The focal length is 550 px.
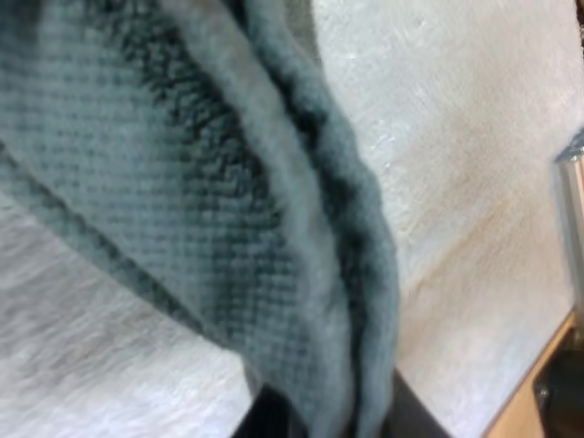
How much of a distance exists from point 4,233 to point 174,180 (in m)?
0.08

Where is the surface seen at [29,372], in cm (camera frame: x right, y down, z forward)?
(-8.3, 4.3, 16.9)

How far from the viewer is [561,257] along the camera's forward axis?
16.29 inches

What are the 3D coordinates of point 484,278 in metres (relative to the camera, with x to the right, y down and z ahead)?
(0.111, 0.030, 0.342)

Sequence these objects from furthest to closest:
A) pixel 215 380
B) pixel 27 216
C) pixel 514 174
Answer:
pixel 514 174 → pixel 215 380 → pixel 27 216

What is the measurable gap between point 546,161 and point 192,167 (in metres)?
0.33

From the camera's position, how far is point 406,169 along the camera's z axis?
0.28 m

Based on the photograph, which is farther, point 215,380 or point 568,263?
point 568,263

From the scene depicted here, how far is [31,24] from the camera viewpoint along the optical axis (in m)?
0.11

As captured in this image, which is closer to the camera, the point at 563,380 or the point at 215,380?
the point at 215,380

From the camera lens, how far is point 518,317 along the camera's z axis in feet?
1.23

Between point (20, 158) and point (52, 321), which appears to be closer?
point (20, 158)

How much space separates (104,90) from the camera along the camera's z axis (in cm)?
10.9

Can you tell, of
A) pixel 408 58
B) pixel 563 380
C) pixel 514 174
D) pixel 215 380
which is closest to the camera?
pixel 215 380

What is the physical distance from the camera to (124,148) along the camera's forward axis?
0.369 feet

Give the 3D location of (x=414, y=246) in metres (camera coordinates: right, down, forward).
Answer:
(0.058, 0.009, 0.292)

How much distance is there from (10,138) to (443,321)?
9.99 inches

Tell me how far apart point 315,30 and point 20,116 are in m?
0.15

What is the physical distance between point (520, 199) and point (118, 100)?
1.022 feet

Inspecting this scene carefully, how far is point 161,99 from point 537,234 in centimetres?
33.6

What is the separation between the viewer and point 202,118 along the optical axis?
0.364ft

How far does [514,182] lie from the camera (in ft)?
1.17

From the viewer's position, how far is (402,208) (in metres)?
0.28
